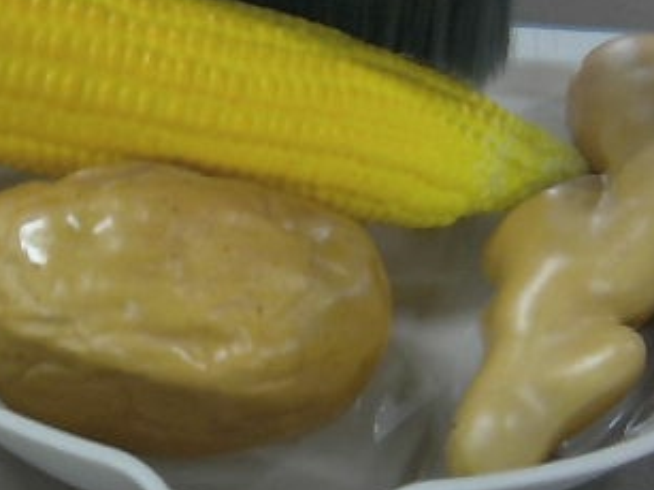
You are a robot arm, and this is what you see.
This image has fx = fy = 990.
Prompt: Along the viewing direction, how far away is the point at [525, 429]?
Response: about 0.205m

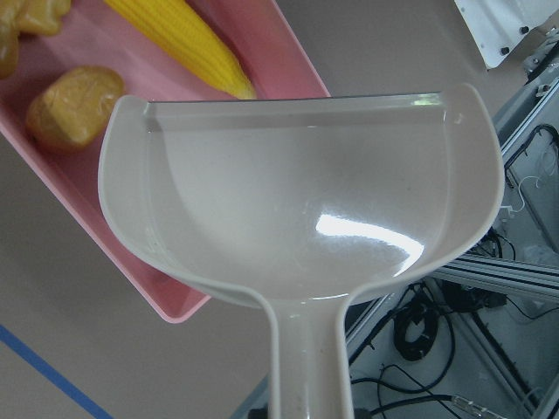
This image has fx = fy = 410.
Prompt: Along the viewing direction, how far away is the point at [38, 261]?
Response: about 0.381m

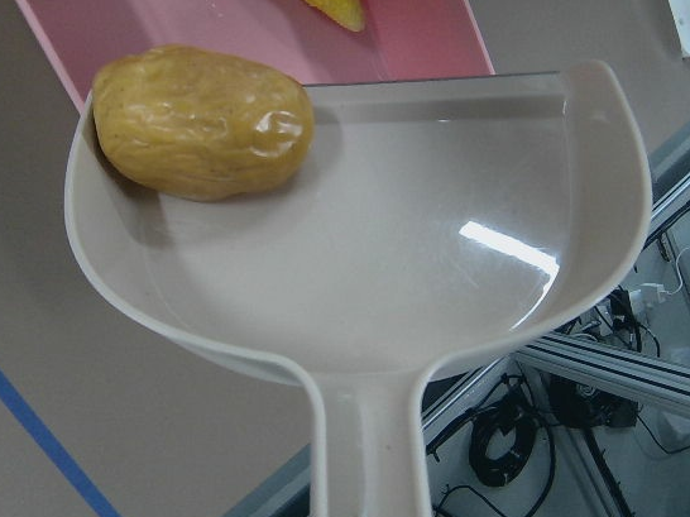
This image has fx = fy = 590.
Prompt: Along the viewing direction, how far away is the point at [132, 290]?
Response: about 0.208m

